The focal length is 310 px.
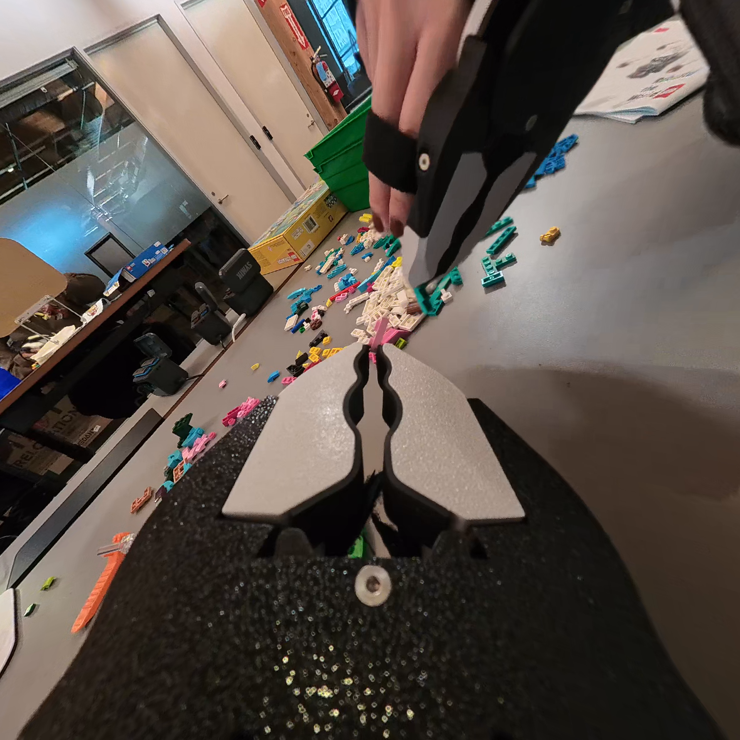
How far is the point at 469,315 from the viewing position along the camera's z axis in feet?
0.773

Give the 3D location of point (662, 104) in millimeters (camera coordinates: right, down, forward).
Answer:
(240, -218, 255)

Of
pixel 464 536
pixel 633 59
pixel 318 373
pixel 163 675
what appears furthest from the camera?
pixel 633 59

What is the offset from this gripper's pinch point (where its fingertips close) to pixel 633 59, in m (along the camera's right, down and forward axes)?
(0.296, -0.340, 0.205)

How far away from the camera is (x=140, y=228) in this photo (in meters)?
3.223

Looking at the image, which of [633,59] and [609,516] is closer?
[609,516]

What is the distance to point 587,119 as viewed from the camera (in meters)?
0.330

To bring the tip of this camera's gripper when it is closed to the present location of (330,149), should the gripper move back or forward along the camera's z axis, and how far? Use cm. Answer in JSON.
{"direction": "forward", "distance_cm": 36.9}

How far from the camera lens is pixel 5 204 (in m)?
2.592

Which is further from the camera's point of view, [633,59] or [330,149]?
[330,149]

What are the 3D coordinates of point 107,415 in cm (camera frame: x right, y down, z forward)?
(-149.9, 25.9, 177.5)

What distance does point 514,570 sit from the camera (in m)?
0.055

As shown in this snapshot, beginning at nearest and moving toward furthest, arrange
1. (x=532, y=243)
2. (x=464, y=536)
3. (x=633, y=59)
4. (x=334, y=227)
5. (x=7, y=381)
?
(x=464, y=536) < (x=532, y=243) < (x=633, y=59) < (x=334, y=227) < (x=7, y=381)

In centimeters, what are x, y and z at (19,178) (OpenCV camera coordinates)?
(-297.2, -162.4, 262.9)

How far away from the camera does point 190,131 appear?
3.438m

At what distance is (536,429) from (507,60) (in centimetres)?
14.4

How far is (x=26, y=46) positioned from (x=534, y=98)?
14.977 feet

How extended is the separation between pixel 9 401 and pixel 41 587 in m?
1.315

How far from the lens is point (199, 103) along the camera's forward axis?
136.37 inches

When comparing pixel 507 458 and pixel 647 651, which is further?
pixel 507 458

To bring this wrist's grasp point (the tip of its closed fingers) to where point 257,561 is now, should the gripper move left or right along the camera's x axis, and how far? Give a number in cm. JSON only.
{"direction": "left", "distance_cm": 1.9}

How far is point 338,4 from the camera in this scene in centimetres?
420.8

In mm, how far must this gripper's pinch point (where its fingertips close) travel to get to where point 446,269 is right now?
89

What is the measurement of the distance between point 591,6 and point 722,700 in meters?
0.206

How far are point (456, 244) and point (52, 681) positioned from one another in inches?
16.59

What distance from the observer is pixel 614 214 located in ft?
0.715

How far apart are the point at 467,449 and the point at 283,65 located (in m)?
5.775
